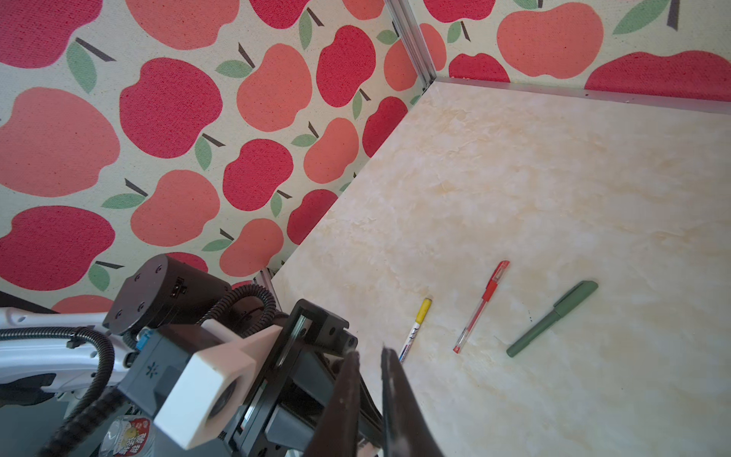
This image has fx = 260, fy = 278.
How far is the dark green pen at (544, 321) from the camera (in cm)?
32.3
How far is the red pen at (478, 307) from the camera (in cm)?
37.1
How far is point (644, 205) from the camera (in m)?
0.341
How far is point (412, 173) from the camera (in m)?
0.604
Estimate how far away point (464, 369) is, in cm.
36.3
